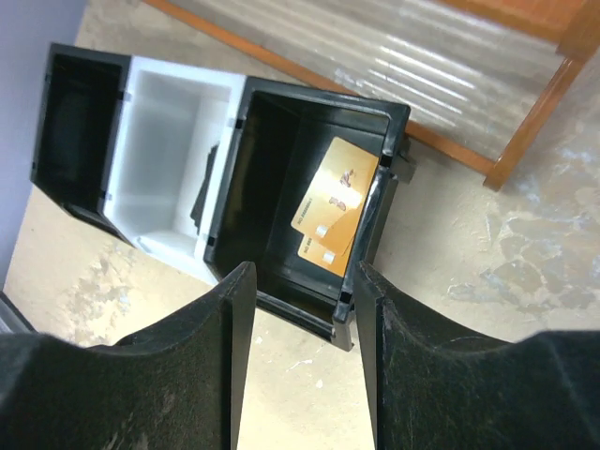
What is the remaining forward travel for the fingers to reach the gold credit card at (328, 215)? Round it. 12cm
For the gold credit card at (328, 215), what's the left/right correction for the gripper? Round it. 2cm right
